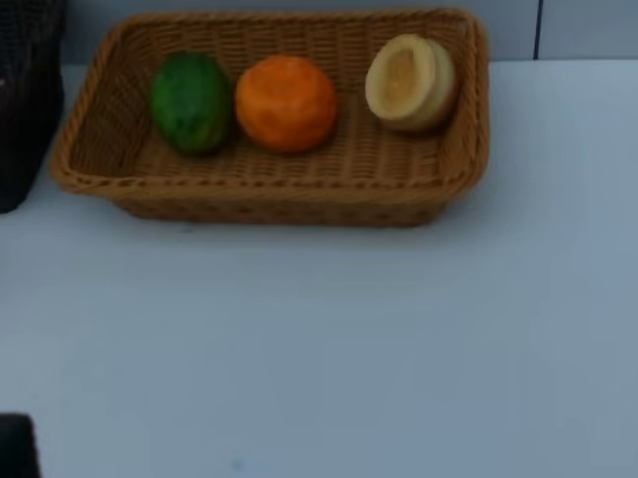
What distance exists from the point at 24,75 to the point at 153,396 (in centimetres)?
25.0

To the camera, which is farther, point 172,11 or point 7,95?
point 172,11

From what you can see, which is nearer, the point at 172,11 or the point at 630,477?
the point at 630,477

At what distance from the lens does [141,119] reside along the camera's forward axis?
0.673 m

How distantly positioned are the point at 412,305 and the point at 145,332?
0.593 ft

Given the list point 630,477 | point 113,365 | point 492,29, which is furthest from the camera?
point 492,29

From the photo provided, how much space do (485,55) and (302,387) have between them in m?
0.278

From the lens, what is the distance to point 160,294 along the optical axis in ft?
1.908

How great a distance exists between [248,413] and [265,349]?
0.155 feet

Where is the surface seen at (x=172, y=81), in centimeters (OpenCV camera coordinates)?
(-10.7, -11.5, 60.8)

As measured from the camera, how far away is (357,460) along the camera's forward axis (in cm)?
48.2

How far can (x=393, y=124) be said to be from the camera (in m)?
0.614

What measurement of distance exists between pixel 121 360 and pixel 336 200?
17.6 centimetres

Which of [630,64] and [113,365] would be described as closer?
[113,365]

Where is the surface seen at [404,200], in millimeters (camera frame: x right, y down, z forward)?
(54, -24, 525)

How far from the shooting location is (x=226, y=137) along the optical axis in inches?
25.98

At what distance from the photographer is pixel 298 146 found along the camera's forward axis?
2.031 feet

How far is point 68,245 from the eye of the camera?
0.623 meters

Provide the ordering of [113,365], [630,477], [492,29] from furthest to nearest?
[492,29] → [113,365] → [630,477]

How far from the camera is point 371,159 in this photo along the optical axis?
2.076 ft

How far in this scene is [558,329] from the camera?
1.722 feet

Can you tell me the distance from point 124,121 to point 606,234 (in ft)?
1.214

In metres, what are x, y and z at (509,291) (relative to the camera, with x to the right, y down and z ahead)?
(0.126, 0.035, 0.548)
